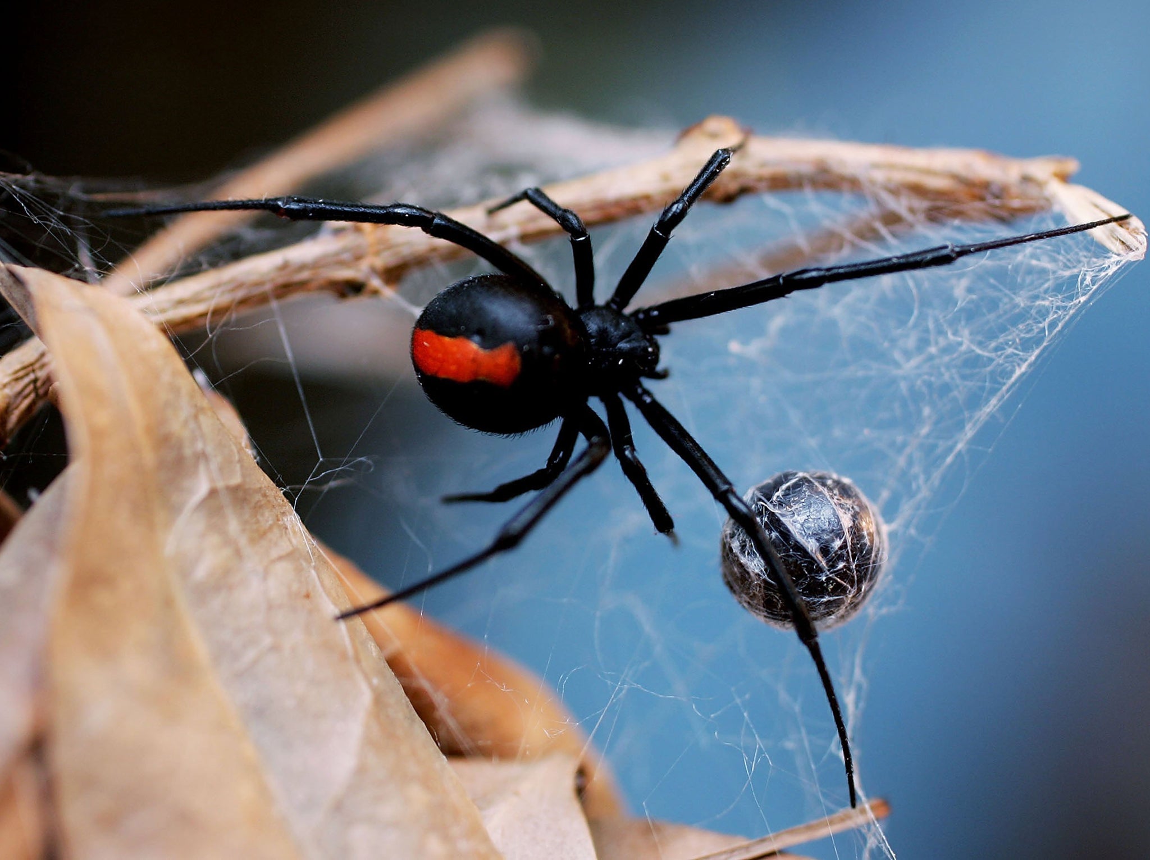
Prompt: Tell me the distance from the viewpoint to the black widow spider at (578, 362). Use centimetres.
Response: Approx. 5.5 centimetres.

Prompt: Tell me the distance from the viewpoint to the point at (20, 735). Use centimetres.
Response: Approx. 2.9 centimetres.

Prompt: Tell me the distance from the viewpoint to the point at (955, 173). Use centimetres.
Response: Approx. 5.9 centimetres.

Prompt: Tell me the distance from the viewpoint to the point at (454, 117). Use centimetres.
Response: Approx. 8.1 centimetres.

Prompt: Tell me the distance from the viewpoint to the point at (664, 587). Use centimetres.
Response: Approx. 7.1 centimetres.

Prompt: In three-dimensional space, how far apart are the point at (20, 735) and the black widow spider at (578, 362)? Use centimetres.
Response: Approx. 3.3 centimetres.

